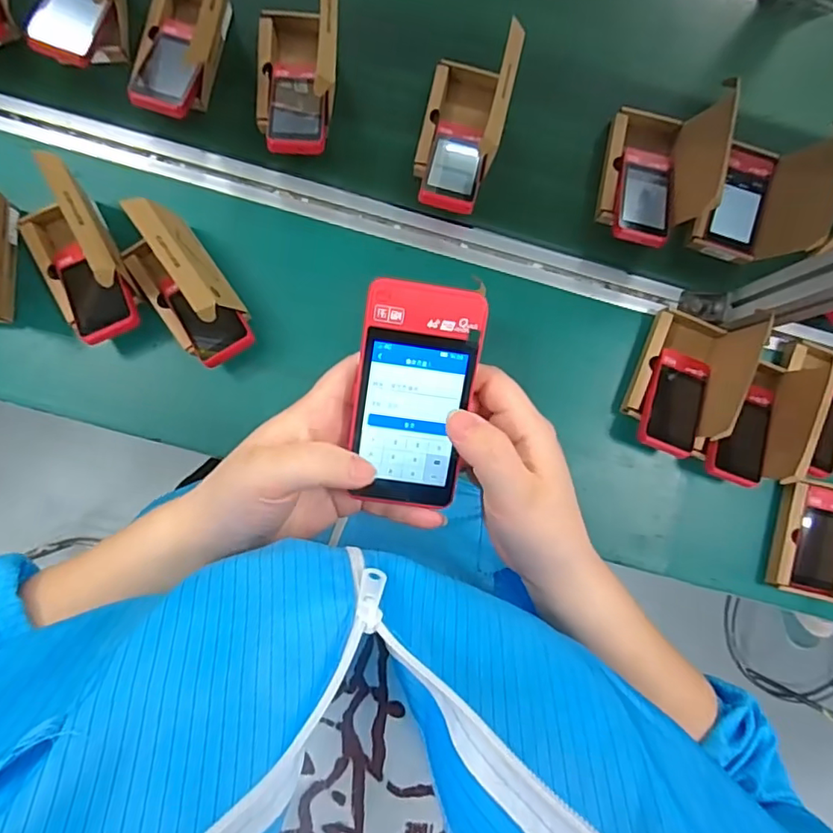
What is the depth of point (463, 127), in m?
0.62
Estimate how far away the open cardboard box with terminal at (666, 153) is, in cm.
68.9
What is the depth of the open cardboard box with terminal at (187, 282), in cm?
62.7
